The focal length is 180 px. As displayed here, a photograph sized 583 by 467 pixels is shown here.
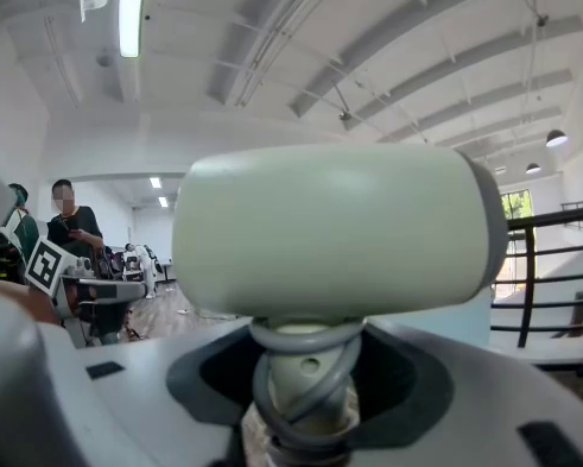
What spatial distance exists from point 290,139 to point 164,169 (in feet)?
7.433

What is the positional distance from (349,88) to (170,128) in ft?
10.423

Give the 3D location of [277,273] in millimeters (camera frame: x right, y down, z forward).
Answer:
(-4, 12, 54)

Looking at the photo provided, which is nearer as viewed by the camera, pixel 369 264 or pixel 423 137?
pixel 369 264

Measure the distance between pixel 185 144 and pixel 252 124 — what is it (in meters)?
1.190

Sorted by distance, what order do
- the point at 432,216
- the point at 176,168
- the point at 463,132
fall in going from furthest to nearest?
the point at 463,132 > the point at 176,168 > the point at 432,216

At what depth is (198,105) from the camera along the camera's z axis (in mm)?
2327

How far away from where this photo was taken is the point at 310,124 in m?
3.498

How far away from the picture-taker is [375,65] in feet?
7.044

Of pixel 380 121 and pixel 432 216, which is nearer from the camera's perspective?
pixel 432 216

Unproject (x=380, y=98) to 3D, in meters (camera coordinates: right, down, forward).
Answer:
(1.882, -2.969, 3.031)

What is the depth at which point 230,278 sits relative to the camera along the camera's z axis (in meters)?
0.058

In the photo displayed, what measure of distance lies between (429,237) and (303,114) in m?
3.939

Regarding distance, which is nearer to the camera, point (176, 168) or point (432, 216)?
point (432, 216)

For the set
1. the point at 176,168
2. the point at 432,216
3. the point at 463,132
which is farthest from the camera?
the point at 463,132

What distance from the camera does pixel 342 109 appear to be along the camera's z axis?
2411 mm

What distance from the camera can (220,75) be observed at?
2.104 m

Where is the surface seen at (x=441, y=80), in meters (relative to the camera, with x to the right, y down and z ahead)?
(2.856, -3.028, 2.108)

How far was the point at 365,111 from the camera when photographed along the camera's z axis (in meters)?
3.417

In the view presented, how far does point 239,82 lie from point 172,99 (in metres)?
1.079

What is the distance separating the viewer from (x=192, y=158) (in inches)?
92.42

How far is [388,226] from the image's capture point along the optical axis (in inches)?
1.83

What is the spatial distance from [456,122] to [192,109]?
5.975 metres
